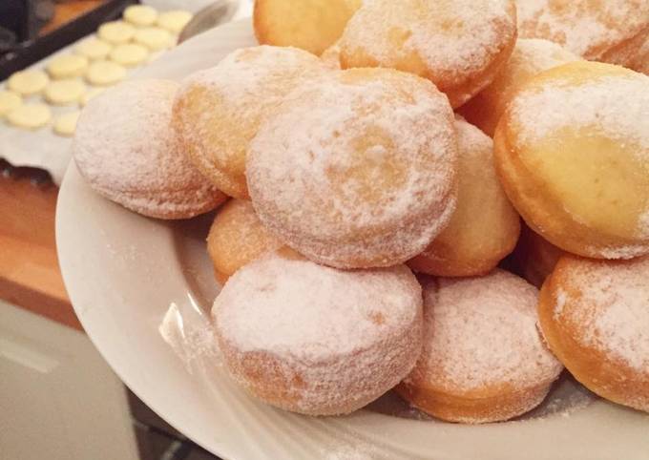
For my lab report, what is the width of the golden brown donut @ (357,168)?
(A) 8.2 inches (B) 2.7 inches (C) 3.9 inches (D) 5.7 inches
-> (B)
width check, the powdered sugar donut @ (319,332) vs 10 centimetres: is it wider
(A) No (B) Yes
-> (A)
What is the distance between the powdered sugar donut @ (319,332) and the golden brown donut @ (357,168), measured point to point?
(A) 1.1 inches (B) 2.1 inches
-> (B)
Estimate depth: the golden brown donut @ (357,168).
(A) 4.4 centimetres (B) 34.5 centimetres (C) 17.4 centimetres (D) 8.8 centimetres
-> (B)
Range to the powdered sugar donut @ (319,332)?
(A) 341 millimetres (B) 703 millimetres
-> (A)
